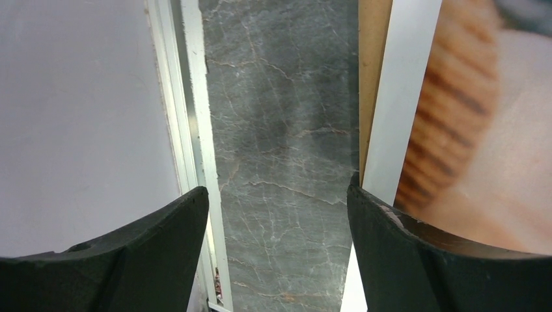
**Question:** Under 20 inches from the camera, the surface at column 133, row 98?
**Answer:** Yes

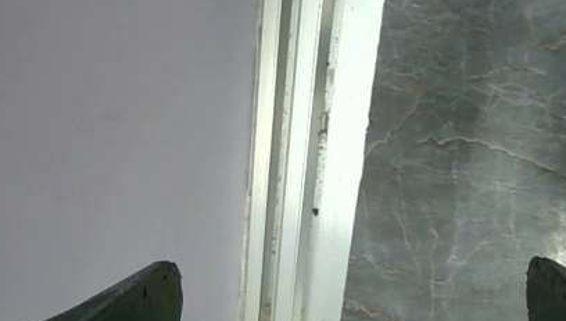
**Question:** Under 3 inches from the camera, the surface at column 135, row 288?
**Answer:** No

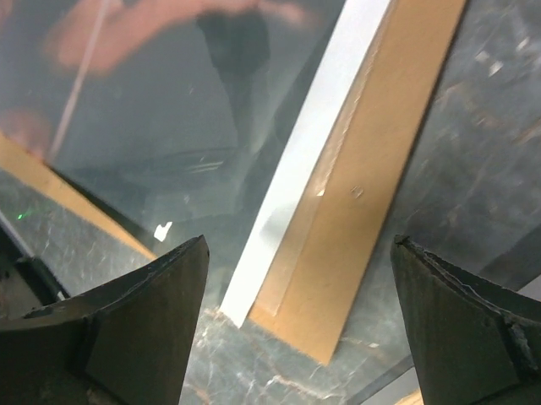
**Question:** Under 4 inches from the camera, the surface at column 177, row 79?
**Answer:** No

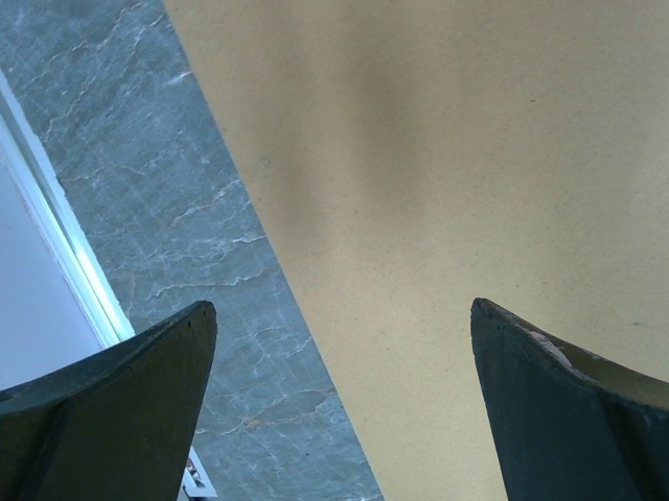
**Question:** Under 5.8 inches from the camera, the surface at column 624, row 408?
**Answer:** Yes

